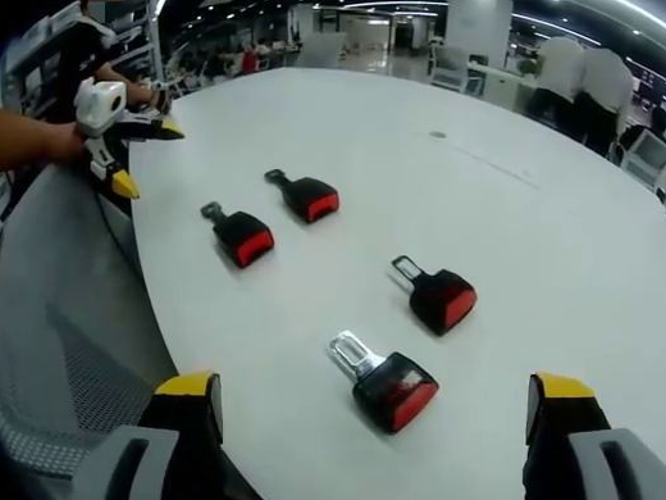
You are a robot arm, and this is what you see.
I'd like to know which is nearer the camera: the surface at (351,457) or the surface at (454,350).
The nearer to the camera, of the surface at (351,457) and the surface at (454,350), is the surface at (351,457).
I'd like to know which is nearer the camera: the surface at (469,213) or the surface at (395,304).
The nearer to the camera, of the surface at (469,213) and the surface at (395,304), is the surface at (395,304).
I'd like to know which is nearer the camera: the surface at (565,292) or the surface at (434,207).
The nearer to the camera, of the surface at (565,292) and the surface at (434,207), is the surface at (565,292).
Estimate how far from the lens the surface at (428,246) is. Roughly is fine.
The z-distance from the camera to the surface at (428,246) is 0.31 meters.
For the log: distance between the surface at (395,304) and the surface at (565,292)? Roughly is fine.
The 3D distance between the surface at (395,304) and the surface at (565,292) comes to 0.23 meters.
